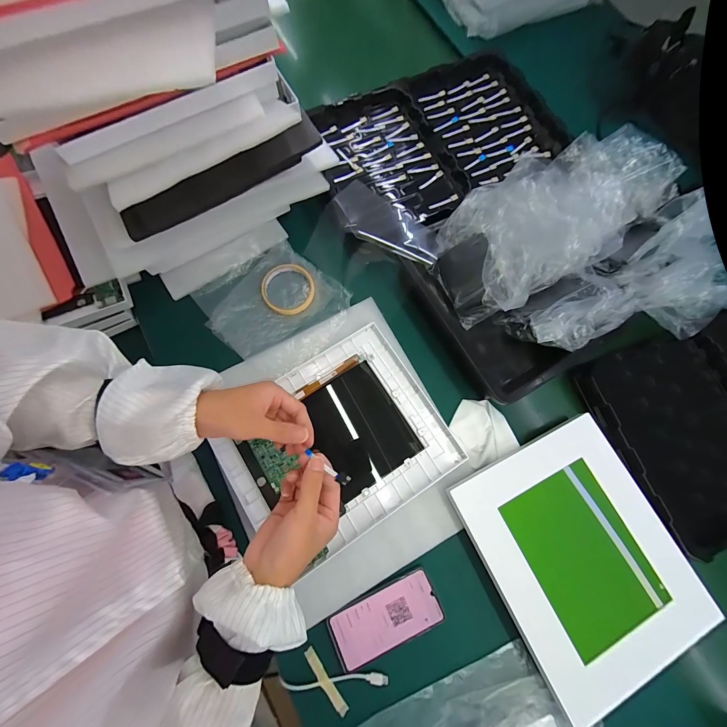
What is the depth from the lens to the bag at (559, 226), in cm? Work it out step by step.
Edge pixels: (441, 285), (673, 151)
Physical size across the line of sight ≈ 42.7 cm
Size in pixels = √((673 − 441)² + (285 − 151)²) = 268 px
Focal length ≈ 320 px
Distance from the camera = focal length × physical size ÷ size in pixels = 320 × 42.7 ÷ 268 = 51.0 cm
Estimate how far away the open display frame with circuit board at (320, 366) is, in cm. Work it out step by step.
Edge pixels: (318, 324), (428, 549)
Physical size across the line of sight ≈ 37.3 cm
Size in pixels = √((428 − 318)² + (549 − 324)²) = 250 px
Distance from the camera = focal length × physical size ÷ size in pixels = 320 × 37.3 ÷ 250 = 47.7 cm
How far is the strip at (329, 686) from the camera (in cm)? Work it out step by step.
Edge pixels: (305, 650), (345, 715)
Physical size across the line of sight ≈ 9.9 cm
Size in pixels = √((345 − 305)² + (715 − 650)²) = 76 px
Distance from the camera = focal length × physical size ÷ size in pixels = 320 × 9.9 ÷ 76 = 41.7 cm
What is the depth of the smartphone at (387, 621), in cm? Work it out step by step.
Edge pixels: (336, 646), (434, 592)
Physical size across the line of sight ≈ 15.0 cm
Size in pixels = √((434 − 336)² + (646 − 592)²) = 112 px
Distance from the camera = focal length × physical size ÷ size in pixels = 320 × 15.0 ÷ 112 = 42.9 cm
